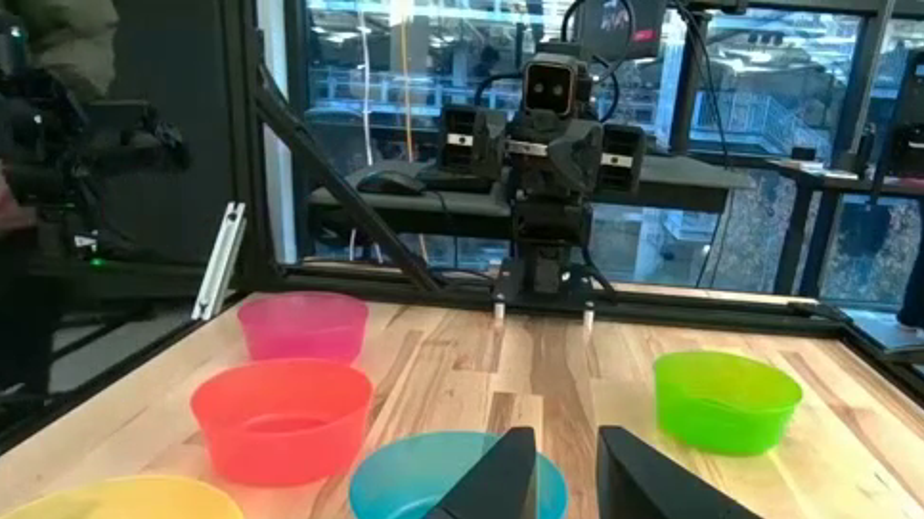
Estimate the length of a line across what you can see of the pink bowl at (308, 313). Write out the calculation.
Actual size ~ 12.1 cm
Edges: (241, 324), (364, 327)
Size in the image = sqrt((364 - 241)**2 + (327 - 324)**2) = 123 px
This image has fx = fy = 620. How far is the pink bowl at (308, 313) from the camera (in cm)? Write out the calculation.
Distance from the camera = focal length * actual size / size in the image = 620 * 12.1 / 123 = 61.0 cm
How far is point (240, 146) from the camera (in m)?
0.712
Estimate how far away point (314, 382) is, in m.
0.482
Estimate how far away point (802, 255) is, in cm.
302.0
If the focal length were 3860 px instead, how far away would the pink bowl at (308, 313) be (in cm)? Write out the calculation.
Distance from the camera = focal length * actual size / size in the image = 3860 * 12.1 / 123 = 379.7 cm
